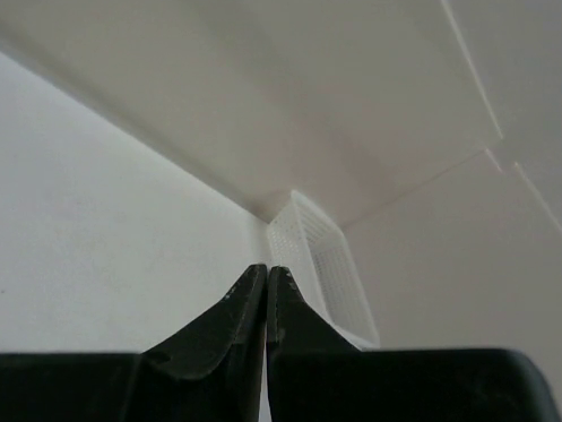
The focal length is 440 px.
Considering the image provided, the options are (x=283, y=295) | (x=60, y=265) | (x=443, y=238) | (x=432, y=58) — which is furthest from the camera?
(x=443, y=238)

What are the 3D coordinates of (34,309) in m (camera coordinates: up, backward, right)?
(-0.105, -0.462, -0.262)

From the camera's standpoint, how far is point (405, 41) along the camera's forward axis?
76.0cm

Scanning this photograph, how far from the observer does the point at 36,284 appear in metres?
0.48

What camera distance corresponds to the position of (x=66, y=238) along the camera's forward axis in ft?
1.79

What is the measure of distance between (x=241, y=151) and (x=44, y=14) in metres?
0.40

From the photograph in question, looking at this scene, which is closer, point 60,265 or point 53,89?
point 60,265

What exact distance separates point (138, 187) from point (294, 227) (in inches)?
14.49

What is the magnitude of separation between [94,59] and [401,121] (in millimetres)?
584

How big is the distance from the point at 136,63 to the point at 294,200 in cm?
43.9

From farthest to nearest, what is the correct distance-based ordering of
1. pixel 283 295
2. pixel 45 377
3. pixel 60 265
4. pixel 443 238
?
pixel 443 238 → pixel 60 265 → pixel 283 295 → pixel 45 377

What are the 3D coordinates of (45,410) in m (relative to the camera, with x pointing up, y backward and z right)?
(-0.014, -0.030, -0.017)

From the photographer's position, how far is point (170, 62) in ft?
2.35

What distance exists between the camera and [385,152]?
97.4cm

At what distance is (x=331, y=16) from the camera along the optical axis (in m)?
0.70

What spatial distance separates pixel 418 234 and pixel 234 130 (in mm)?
505

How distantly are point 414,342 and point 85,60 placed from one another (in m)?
0.83

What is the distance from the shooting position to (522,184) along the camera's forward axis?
0.94m

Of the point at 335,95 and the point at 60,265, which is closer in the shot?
the point at 60,265

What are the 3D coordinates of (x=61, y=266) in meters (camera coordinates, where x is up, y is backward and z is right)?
(-0.066, -0.518, -0.260)

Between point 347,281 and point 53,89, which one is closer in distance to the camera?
point 53,89

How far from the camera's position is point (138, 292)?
23.58 inches

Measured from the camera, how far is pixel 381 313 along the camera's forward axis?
1.02 meters
